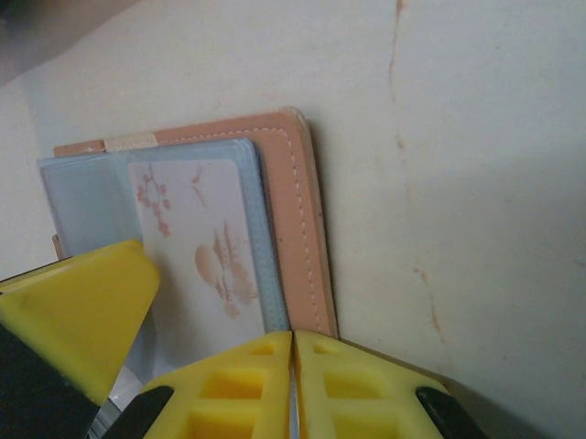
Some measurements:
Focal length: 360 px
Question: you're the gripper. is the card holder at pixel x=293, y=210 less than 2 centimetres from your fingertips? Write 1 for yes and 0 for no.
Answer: 0

